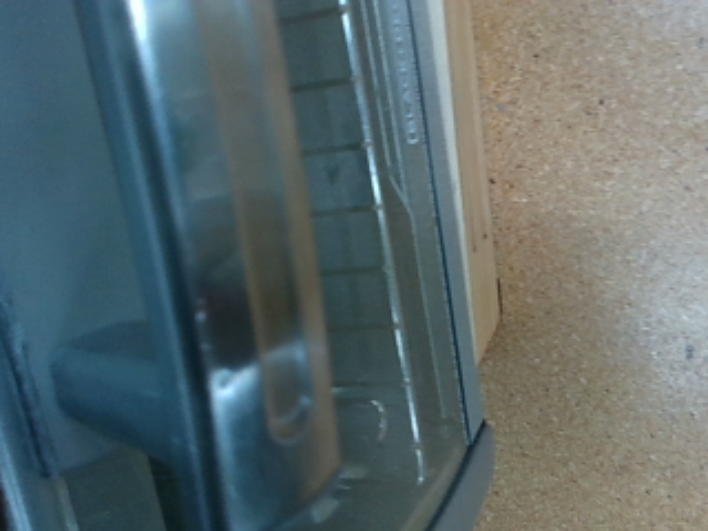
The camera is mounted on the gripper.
> Which has the larger depth value, the surface at (x=151, y=485) or the surface at (x=264, y=474)?
The surface at (x=151, y=485).
> the depth at the surface at (x=375, y=118)?
19.5 cm.
> Hey, which is nearer the camera, the surface at (x=392, y=184) or the surface at (x=509, y=45)?
The surface at (x=392, y=184).
> Distance of the surface at (x=450, y=467) from the lens?
22.8 cm.
> Could you estimate how far the surface at (x=71, y=507) is from the camera?
11.0 cm.
